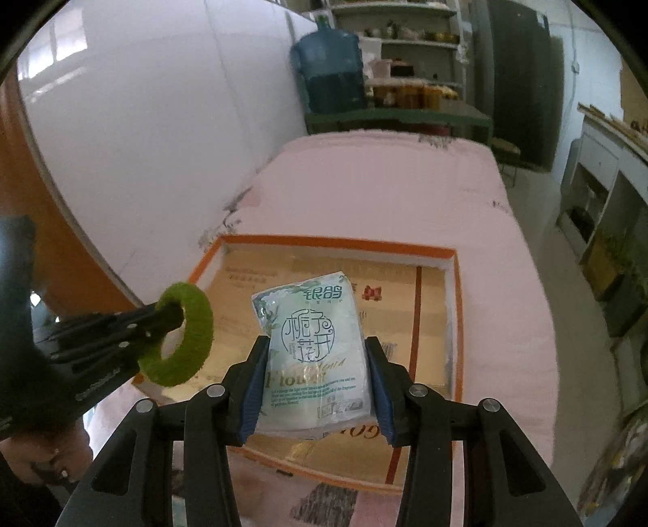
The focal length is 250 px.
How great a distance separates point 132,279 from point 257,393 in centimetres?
32.4

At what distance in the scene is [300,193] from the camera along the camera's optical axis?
0.43m

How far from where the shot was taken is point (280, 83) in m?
0.66

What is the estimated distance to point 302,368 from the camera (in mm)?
102

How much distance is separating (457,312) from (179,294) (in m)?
0.23

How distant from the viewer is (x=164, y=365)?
128 millimetres

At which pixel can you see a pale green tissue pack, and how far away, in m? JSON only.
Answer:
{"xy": [316, 349], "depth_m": 0.106}

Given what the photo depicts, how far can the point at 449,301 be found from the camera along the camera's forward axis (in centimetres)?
22.3

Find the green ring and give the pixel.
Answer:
(203,337)

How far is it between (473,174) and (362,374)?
18.83 inches

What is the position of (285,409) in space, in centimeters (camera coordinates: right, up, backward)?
(-1.4, -5.4, -9.2)

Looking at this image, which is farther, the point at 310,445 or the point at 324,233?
the point at 324,233

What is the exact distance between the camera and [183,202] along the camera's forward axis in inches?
14.99

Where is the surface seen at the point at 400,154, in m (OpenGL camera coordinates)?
(0.170, 0.259, -0.465)

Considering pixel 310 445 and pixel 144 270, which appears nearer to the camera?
pixel 310 445

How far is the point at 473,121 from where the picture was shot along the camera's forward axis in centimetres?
72.2

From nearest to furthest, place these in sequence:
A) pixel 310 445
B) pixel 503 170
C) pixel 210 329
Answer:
pixel 210 329 < pixel 310 445 < pixel 503 170

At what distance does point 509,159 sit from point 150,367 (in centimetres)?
228.5

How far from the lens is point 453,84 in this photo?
1306 mm
